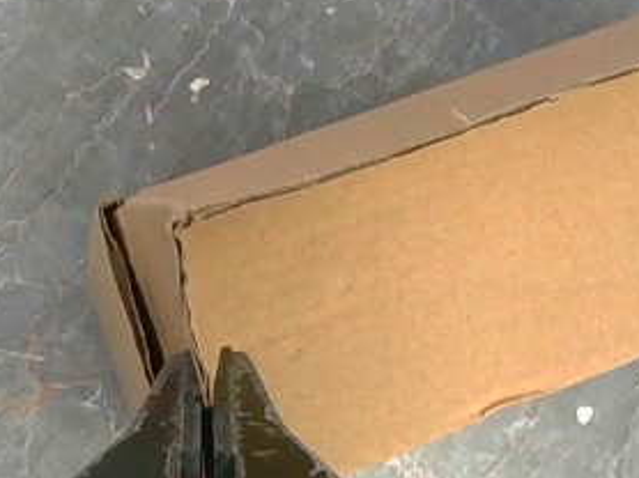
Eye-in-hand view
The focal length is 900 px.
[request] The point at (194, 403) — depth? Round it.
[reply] 12 cm
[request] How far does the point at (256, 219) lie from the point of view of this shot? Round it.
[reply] 16 cm
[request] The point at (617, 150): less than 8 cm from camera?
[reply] no
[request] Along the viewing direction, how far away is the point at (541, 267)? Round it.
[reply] 18 cm
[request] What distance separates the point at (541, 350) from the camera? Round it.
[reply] 18 cm
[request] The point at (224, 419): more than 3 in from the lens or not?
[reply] yes
